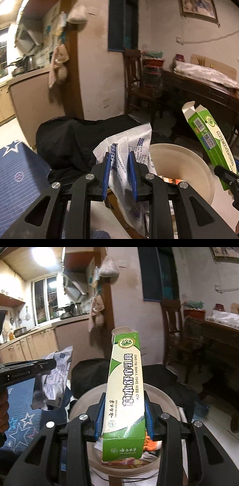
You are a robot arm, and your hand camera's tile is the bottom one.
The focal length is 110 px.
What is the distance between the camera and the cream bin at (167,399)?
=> 0.242 m
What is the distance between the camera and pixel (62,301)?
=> 2.362 m
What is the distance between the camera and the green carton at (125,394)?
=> 0.103 m
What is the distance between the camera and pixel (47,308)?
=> 2.294 m
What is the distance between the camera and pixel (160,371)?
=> 1.083 m
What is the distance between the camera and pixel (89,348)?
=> 1.262 m
